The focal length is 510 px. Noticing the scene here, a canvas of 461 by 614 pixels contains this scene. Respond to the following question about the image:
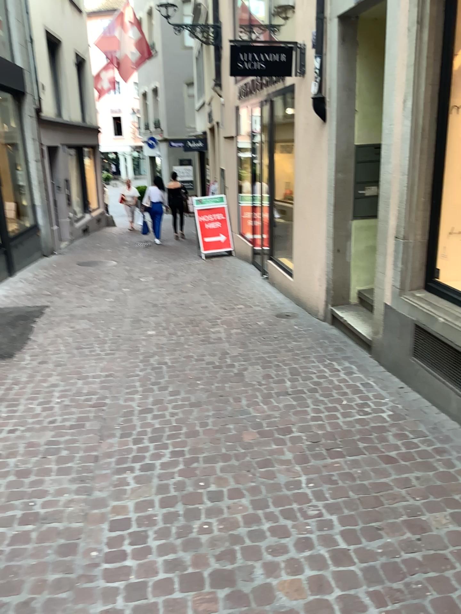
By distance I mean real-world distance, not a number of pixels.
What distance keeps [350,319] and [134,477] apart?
2765 millimetres

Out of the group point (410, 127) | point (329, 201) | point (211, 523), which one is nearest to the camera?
point (211, 523)

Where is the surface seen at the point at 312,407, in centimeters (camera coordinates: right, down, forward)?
(55, 71, 338)

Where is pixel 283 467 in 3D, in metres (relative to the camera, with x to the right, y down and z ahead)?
(0.29, 0.89, 2.70)

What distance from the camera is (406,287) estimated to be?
141 inches

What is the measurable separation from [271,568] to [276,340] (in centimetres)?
282

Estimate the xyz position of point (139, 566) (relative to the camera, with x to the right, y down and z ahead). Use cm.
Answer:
(-36, 107, 206)

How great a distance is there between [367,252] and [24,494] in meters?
3.38

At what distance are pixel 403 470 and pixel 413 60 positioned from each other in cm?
251

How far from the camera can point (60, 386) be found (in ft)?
12.9

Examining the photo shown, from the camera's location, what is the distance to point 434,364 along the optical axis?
326cm

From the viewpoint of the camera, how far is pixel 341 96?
14.9ft

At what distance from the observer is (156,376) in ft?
13.2

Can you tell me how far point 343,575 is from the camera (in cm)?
195

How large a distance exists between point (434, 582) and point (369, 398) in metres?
1.63

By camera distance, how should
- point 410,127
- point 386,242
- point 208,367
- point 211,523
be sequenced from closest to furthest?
1. point 211,523
2. point 410,127
3. point 386,242
4. point 208,367

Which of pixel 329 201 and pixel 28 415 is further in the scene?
pixel 329 201

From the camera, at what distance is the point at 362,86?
4762 millimetres

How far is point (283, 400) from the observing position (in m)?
3.51

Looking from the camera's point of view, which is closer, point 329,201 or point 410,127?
point 410,127

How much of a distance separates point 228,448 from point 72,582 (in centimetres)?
114

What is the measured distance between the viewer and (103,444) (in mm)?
3039
